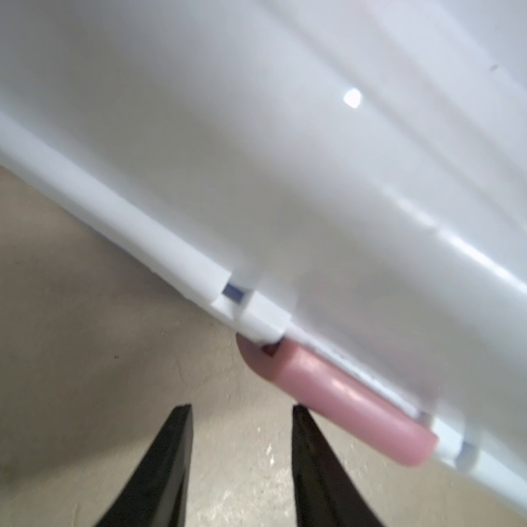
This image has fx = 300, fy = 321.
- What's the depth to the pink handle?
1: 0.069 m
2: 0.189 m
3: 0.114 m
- 1
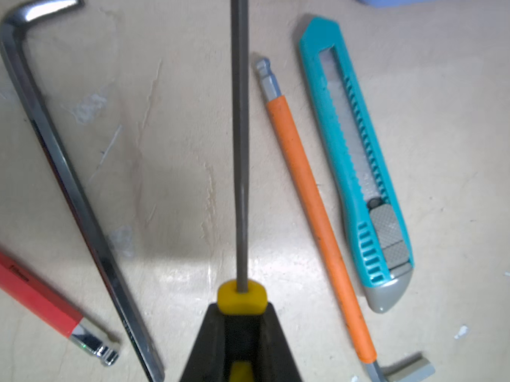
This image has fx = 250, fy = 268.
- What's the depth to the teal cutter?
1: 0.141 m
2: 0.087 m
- 1
